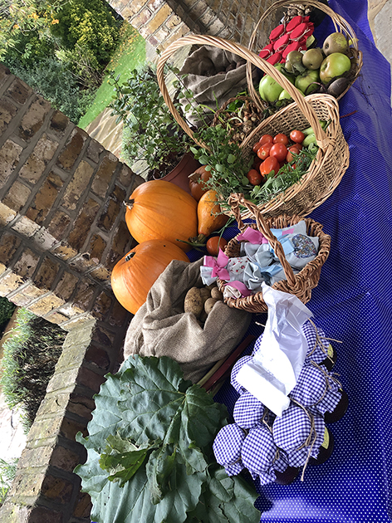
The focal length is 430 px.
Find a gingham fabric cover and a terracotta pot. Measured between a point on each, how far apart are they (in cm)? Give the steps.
Gingham fabric cover: at (316, 389), depth ≈ 65.3 cm
Terracotta pot: at (183, 172), depth ≈ 140.4 cm
Difference across the image ≈ 54.2 cm
Depth difference = 140.4 − 65.3 = 75.1 cm
Total distance = √(difference across the image² + depth difference²) = √(54.2² + 75.1²) = 92.6 cm
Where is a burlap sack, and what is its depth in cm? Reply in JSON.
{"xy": [182, 325], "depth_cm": 93.5}
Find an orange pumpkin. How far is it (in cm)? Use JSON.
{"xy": [142, 271], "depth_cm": 117.6}
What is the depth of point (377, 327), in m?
0.772
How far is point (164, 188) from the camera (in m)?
1.297
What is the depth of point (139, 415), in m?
0.813
